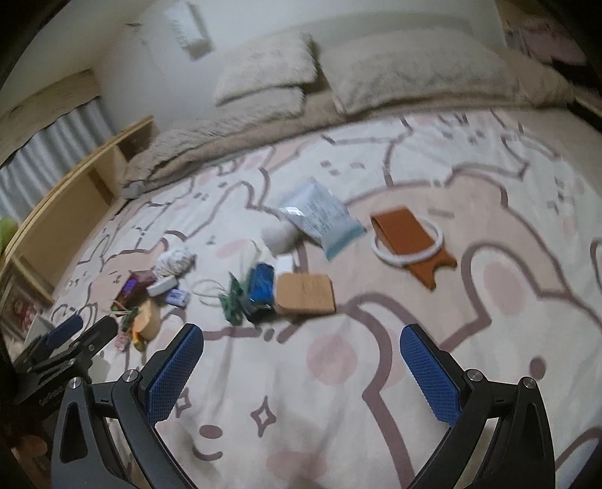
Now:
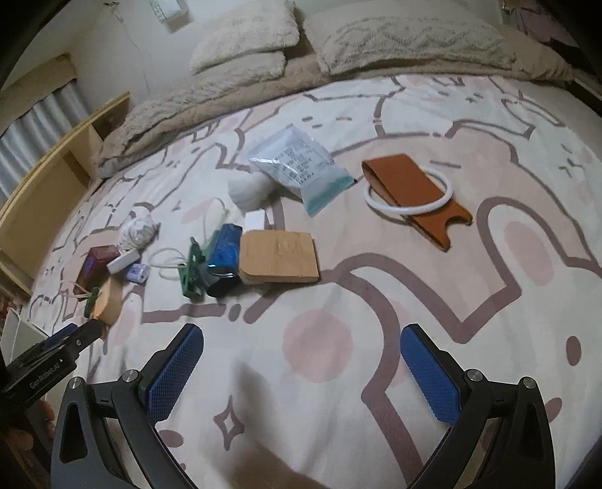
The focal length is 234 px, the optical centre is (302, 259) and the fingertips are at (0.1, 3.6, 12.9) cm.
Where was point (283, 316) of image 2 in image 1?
[306, 338]
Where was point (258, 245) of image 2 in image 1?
[289, 285]
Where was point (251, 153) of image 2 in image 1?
[279, 204]
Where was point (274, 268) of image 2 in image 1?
[301, 302]
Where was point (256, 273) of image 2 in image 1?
[288, 306]
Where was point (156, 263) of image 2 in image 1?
[197, 292]
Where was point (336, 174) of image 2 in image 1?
[349, 225]
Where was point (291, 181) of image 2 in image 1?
[313, 231]
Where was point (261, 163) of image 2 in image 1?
[289, 214]
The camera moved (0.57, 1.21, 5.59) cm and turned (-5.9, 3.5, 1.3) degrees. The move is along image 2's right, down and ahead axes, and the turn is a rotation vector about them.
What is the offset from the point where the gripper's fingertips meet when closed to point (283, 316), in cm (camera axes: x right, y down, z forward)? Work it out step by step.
Match in image 1: (306, 338)
Lens distortion: too large to triangulate
Depth by eye ≈ 15.3 cm
Right of the camera = (x - centre x) · depth / focal length = (283 - 302) · 15.3 / 234 = -1.2 cm
Down from the camera = (y - centre y) · depth / focal length = (316 - 259) · 15.3 / 234 = 3.7 cm
From the fingertips = (right, down, depth) - fingertips = (-1.2, 3.7, 15.3) - (0.1, 3.6, 12.9) = (-1.3, 0.1, 2.4) cm
Between the fingers? no
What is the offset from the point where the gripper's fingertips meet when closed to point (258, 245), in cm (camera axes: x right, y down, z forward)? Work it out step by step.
Match in image 1: (289, 285)
Lens distortion: small
Without the rotation = (289, 285) rotated by (5.9, -3.5, -1.3) degrees = (275, 261)
Disparity in x = 275 - 258 = 17 px
Pixels from centre = 275 - 302 = -27 px
Depth = (focal length · move right - pixels from centre · move ahead) / disparity = (234 · 0.57 - (-27) · 5.59) / 17 = (133.38 - (-150.93)) / 17 = 284.31 / 17 = 16.7 cm
Right of the camera = (x - centre x) · depth / focal length = (258 - 302) · 16.7 / 234 = -3.1 cm
Down from the camera = (y - centre y) · depth / focal length = (245 - 259) · 16.7 / 234 = -1.0 cm
From the fingertips = (right, down, depth) - fingertips = (-3.1, -1.0, 16.7) - (0.1, 3.6, 12.9) = (-3.2, -4.6, 3.8) cm
Between the fingers? no
